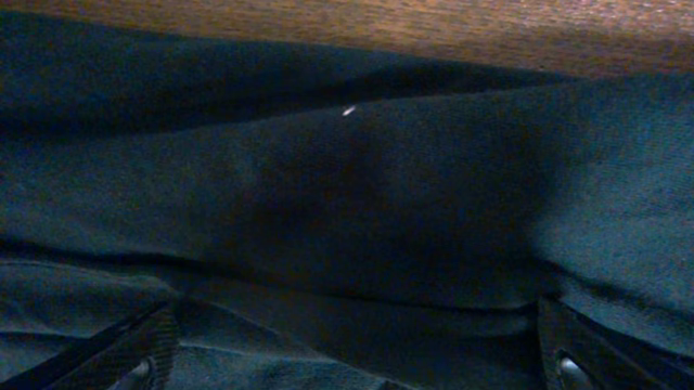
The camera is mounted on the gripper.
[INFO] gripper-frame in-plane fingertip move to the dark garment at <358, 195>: right 0.2 inches, up 1.2 inches
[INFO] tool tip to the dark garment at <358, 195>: 1.4 inches
